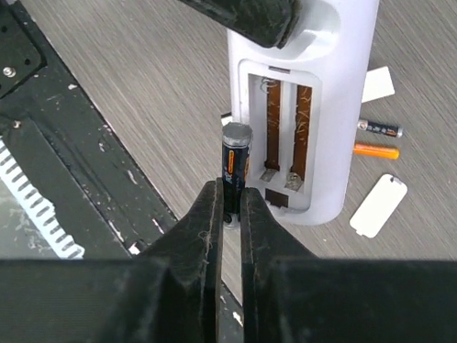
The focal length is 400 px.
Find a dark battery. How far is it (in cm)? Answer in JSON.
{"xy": [237, 132], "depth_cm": 12.3}
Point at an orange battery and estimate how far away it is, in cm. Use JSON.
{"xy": [383, 151], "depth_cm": 36.2}
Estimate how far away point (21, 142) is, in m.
0.40
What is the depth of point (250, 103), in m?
0.13
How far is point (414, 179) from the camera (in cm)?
37.0
